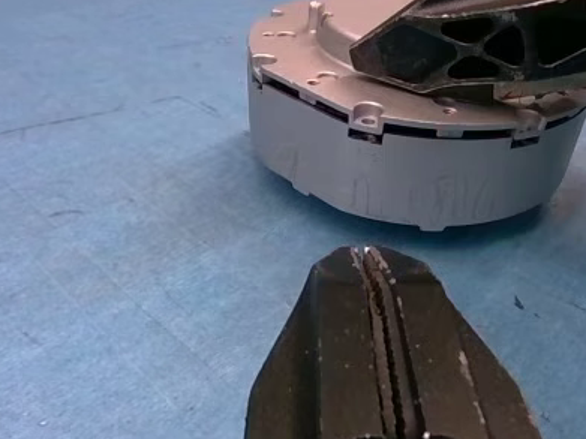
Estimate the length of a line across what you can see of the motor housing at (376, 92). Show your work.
True size ≈ 9.5 cm
Opposite edges: (250, 33), (561, 180)
Size in pixels = √((561 - 250)² + (180 - 33)²) = 344 px
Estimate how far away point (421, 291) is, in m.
0.079
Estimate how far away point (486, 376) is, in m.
0.068
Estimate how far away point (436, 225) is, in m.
0.149
